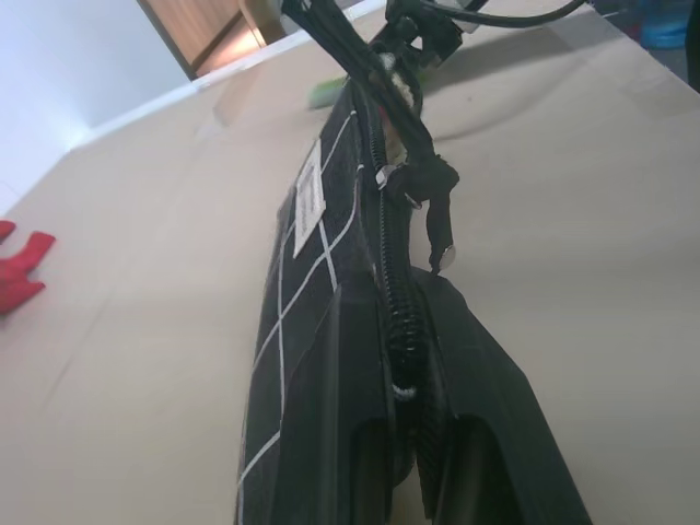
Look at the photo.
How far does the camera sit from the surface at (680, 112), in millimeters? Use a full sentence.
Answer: The estimated depth of the surface at (680, 112) from the camera is 212 millimeters.
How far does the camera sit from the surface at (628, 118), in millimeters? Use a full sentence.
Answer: The estimated depth of the surface at (628, 118) from the camera is 224 millimeters.
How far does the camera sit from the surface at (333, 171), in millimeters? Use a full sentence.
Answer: The estimated depth of the surface at (333, 171) from the camera is 162 millimeters.
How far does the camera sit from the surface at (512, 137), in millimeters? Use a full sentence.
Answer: The estimated depth of the surface at (512, 137) from the camera is 250 millimeters.
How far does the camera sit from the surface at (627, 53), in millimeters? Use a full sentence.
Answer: The estimated depth of the surface at (627, 53) from the camera is 265 millimeters.
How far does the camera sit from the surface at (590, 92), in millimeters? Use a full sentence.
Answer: The estimated depth of the surface at (590, 92) from the camera is 252 millimeters.
